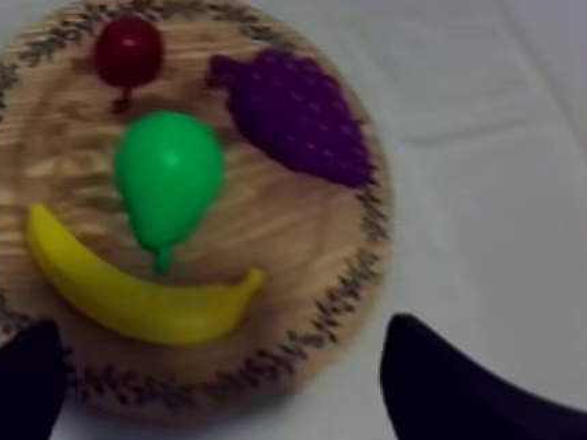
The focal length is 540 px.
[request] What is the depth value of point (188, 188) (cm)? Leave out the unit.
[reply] 29.3
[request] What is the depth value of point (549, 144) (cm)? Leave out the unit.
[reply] 46.5
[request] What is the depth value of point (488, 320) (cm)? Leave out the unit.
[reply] 38.8
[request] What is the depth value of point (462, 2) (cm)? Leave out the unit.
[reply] 48.2
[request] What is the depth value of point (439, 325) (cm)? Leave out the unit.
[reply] 37.3
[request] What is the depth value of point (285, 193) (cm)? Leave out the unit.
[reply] 36.1
